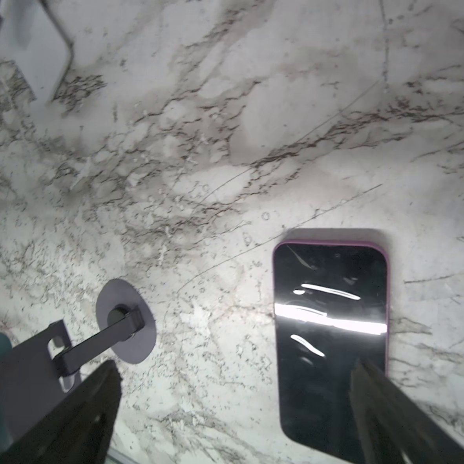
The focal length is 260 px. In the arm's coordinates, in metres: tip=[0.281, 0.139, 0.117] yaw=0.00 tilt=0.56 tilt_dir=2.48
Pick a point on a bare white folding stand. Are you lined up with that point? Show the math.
Bare white folding stand: at (29, 41)
Going straight down, the gripper lands at: (293, 288)
Gap right in the image ~ -0.273 m
Gap up in the image ~ 0.201 m
Image right, in the arm's axes = (cos(yaw), sin(yaw)) = (cos(0.00), sin(0.00)) = (1.000, 0.000)
Image up, in the arm's axes = (-sin(yaw), cos(yaw)) = (0.000, 1.000)
Move = gap right * image right + gap up * image up = -0.273 * (1.000, 0.000) + 0.201 * (0.000, 1.000) = (-0.273, 0.201) m
New position = tip + move = (0.281, 0.139) + (-0.273, 0.201) = (0.008, 0.340) m
Distance to move = sqrt((-0.273)**2 + 0.201**2) = 0.339 m
Lined up (within 0.02 m)? 0.339 >= 0.02, so no
